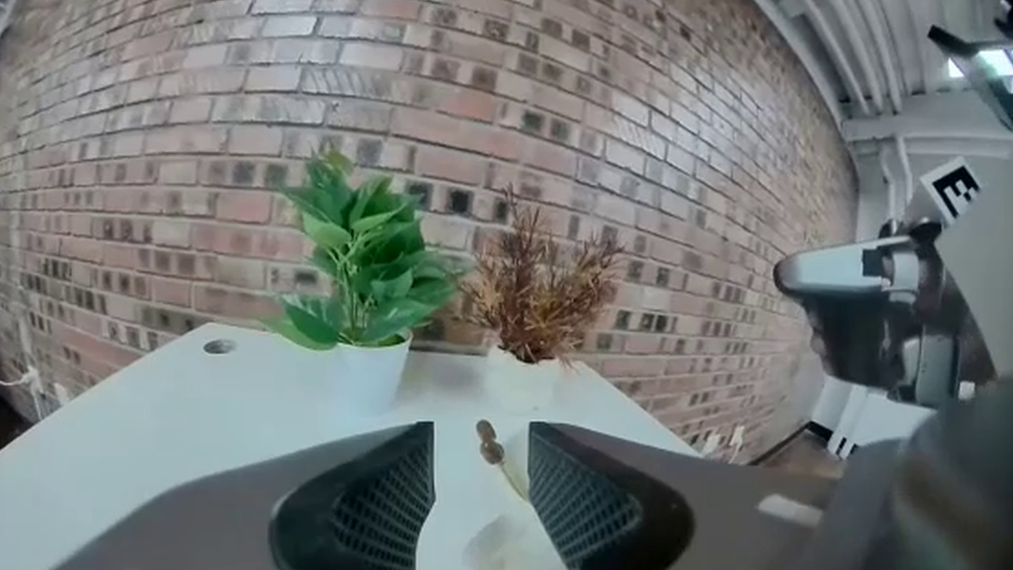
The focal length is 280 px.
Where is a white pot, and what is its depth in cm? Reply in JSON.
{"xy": [369, 376], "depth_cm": 28.5}
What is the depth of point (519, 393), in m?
0.36
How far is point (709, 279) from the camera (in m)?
0.66
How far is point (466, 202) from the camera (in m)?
0.48
